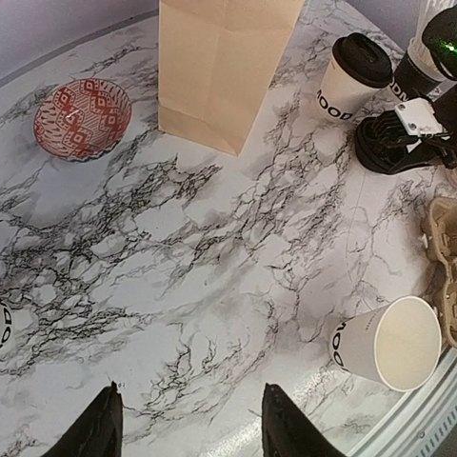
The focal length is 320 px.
What left-right shift would put the TCP in line with the black lid?
21.1cm right
What's the range from the camera to the unlidded paper cup near (388, 345)?
30.0cm
My hand camera: how far up or down to the black lid from my aim?
15.5cm up
